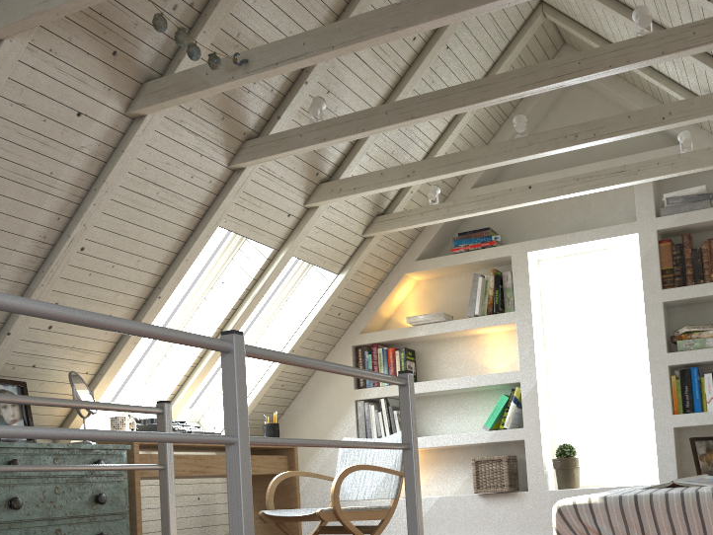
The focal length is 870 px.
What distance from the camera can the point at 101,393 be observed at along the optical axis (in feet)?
13.0

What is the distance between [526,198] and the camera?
14.3 feet

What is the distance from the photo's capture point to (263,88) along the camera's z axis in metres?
3.61

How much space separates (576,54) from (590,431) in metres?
2.47

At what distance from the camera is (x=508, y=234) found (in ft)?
17.0

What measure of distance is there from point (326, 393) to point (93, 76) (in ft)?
8.92

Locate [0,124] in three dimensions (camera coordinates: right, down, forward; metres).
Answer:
(-1.11, -0.43, 2.90)

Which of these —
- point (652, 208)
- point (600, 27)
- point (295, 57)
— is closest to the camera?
point (295, 57)

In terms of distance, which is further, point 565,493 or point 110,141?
point 565,493

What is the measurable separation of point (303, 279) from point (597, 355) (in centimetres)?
173

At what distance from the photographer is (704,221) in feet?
14.7

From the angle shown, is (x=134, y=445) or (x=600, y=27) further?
(x=600, y=27)

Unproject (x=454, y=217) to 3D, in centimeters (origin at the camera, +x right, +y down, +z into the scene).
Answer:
(50, -25, 454)

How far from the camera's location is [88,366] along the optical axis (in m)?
3.86

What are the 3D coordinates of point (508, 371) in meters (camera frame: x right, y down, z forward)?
(0.88, 0.60, 4.99)

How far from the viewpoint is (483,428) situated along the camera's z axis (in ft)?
16.4

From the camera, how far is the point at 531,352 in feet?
15.6

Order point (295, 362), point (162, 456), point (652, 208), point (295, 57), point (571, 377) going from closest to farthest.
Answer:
point (295, 362), point (162, 456), point (295, 57), point (652, 208), point (571, 377)

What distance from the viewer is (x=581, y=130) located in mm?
3684

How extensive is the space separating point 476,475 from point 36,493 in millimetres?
2450

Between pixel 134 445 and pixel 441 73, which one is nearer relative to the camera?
pixel 134 445

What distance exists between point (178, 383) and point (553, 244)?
2.15m

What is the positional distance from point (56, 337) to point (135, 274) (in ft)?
1.34
